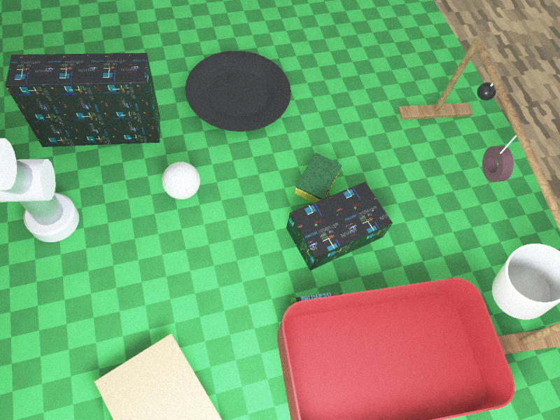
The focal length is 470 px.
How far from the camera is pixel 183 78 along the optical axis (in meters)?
0.991

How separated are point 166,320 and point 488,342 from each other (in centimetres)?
50.5

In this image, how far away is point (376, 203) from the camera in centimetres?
82.0

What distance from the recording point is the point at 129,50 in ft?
3.322

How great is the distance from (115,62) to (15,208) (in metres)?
0.311

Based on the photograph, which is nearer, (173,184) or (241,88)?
(173,184)

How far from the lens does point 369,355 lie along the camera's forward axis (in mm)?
754

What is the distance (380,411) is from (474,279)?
11.52 inches

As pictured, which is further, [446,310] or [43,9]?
[43,9]

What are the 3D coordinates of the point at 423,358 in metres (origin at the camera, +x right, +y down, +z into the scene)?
(0.234, 0.240, 0.760)

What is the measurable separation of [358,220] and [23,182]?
513 mm

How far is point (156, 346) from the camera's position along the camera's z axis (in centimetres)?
69.2

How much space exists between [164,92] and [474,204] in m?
0.663

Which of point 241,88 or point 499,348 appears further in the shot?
point 241,88

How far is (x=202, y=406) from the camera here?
26.00 inches

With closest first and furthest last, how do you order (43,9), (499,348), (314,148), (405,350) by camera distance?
(499,348) < (405,350) < (314,148) < (43,9)

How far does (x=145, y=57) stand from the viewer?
31.00 inches

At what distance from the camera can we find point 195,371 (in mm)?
721

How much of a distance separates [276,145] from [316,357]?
1.354 ft

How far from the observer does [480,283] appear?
834 mm

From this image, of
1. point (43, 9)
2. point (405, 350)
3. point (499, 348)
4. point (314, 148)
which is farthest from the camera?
point (43, 9)

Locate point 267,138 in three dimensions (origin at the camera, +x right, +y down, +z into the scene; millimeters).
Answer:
(-26, -144, 939)

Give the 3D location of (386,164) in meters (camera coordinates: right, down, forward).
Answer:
(0.212, -0.090, 0.936)
